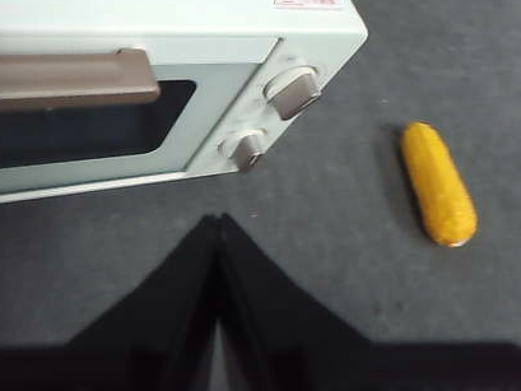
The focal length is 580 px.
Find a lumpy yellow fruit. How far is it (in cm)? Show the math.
Location: (438, 185)
Edge pixels: (417, 122), (458, 246)
Size in pixels = sqrt((458 - 417)**2 + (246 - 122)**2) = 131 px
Physical size ~ 13.4 cm
Distance from the camera = focal length * physical size / size in pixels = 580 * 13.4 / 131 = 59.3 cm
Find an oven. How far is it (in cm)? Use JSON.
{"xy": [52, 0], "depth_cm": 27.4}
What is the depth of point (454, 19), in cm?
79.8
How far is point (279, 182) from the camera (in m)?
0.53
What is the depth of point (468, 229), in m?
0.53
